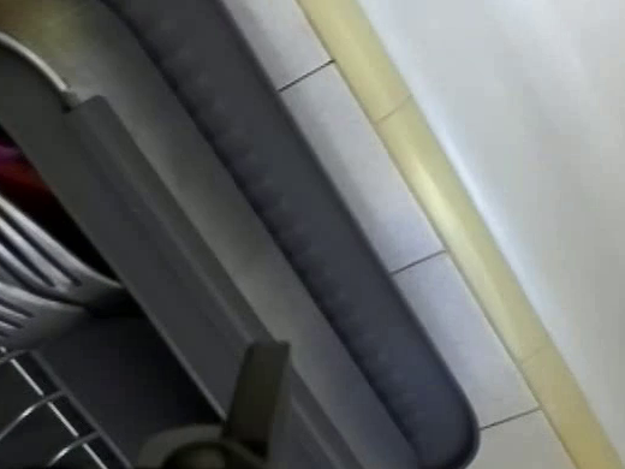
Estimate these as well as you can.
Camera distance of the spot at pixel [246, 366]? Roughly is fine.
The spot at pixel [246, 366] sits about 14cm away.
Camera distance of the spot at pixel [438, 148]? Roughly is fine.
The spot at pixel [438, 148] sits about 44cm away.
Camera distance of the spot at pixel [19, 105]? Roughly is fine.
The spot at pixel [19, 105] sits about 29cm away.
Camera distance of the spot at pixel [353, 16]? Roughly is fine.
The spot at pixel [353, 16] sits about 41cm away.
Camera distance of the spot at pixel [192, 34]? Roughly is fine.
The spot at pixel [192, 34] sits about 37cm away.
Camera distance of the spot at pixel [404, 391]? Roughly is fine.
The spot at pixel [404, 391] sits about 43cm away.
